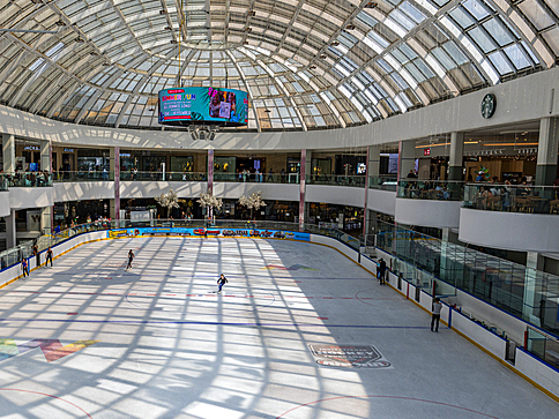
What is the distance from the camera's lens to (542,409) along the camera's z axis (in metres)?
13.3

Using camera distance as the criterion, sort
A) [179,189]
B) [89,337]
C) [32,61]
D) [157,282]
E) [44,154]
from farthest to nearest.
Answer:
1. [179,189]
2. [44,154]
3. [32,61]
4. [157,282]
5. [89,337]

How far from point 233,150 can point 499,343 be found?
123 ft

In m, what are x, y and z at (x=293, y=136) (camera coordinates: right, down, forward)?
(1.09, -6.70, 49.89)

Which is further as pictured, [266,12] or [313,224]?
[313,224]

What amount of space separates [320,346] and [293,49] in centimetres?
2671

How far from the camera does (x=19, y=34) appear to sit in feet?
89.3

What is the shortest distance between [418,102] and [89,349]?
80.3 feet

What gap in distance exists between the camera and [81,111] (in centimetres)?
4497

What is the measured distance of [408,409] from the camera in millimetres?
12623

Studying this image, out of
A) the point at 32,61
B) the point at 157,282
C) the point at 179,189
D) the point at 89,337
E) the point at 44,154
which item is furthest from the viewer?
the point at 179,189

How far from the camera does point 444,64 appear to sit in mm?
27709

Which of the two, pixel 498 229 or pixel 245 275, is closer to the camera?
pixel 498 229

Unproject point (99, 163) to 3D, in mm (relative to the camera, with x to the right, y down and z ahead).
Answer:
(-16964, -4324, 47881)

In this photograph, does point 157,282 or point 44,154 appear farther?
point 44,154

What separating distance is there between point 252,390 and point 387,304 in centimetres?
1179

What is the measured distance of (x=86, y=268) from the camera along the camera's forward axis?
2904 cm

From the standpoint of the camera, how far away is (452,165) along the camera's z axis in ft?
91.6

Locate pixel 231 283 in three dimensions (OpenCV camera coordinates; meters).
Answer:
(-2.54, 3.80, 26.68)

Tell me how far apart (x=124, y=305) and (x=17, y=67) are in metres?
18.7

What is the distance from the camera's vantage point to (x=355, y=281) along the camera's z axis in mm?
28673

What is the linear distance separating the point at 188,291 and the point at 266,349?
8.63 meters

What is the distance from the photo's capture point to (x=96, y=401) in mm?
11858
